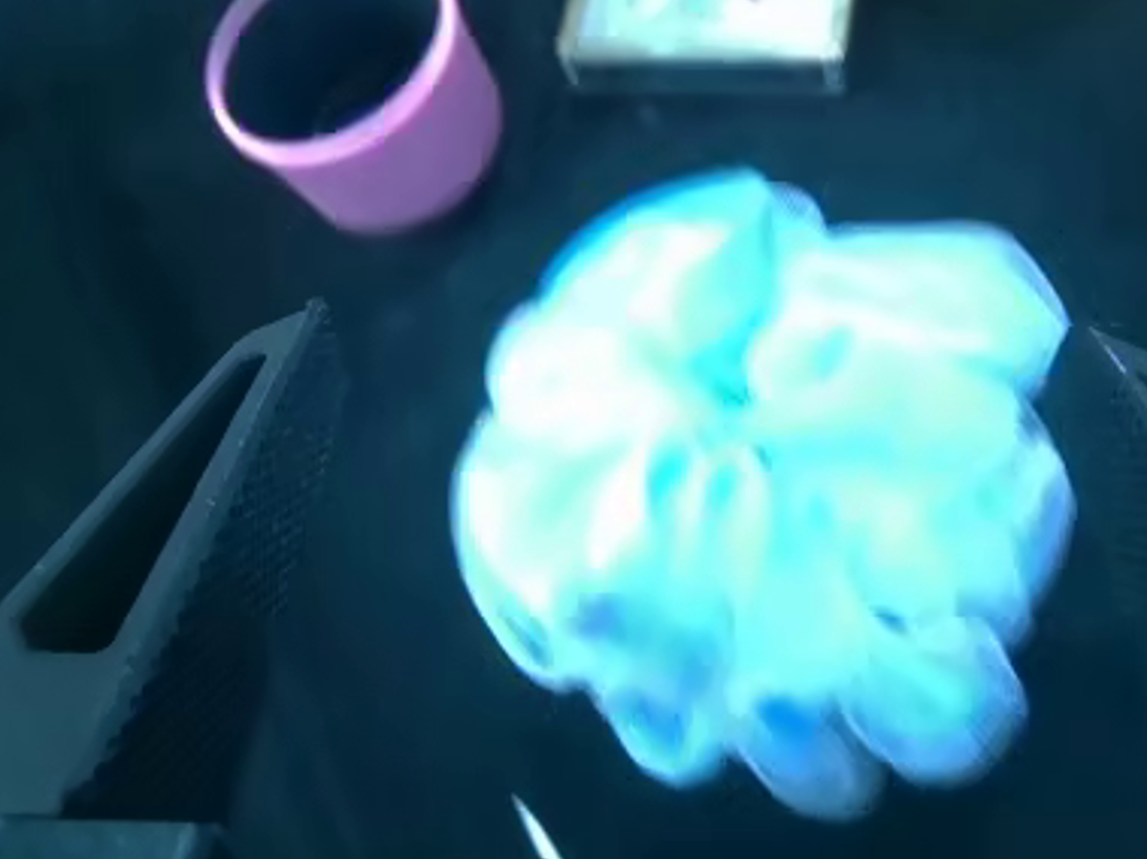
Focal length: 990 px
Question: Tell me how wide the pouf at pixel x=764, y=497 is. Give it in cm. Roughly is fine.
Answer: 13 centimeters

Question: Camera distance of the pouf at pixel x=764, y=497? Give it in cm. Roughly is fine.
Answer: About 18 centimeters from the camera.

